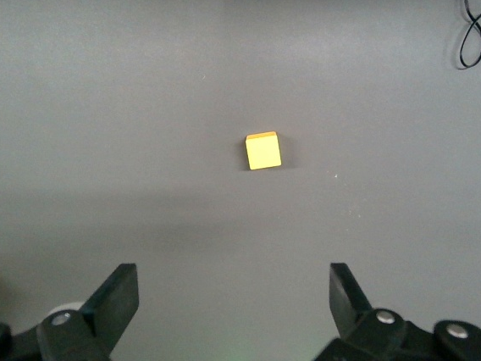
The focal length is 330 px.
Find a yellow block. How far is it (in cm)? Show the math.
Position in the image: (262, 145)
Opposite edges: (260, 133), (265, 167)
Span in pixels = sqrt((265 - 260)**2 + (167 - 133)**2) = 34 px
True span ~ 5.6 cm
Depth = focal length * true span / span in pixels = 330 * 5.6 / 34 = 54.4 cm
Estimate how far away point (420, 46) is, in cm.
53.1
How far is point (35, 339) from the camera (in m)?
0.102
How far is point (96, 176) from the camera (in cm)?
58.9
